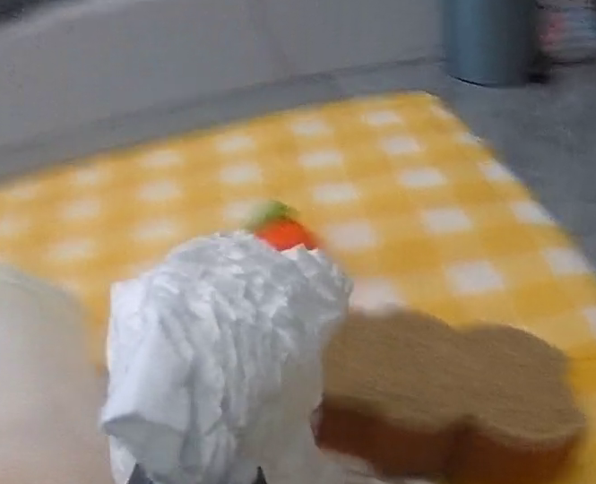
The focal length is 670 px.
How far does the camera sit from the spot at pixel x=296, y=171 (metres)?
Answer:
0.498 m or so.
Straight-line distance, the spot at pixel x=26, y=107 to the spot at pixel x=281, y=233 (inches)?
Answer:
That's roughly 58.1 in.
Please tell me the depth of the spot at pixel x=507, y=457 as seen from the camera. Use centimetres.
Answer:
Somewhere near 23.9 cm.
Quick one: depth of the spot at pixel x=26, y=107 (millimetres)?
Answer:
That's 1628 mm.
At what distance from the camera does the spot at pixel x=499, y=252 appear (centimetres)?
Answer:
The spot at pixel x=499, y=252 sits about 39.5 cm away.
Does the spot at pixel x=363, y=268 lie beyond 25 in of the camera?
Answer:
no
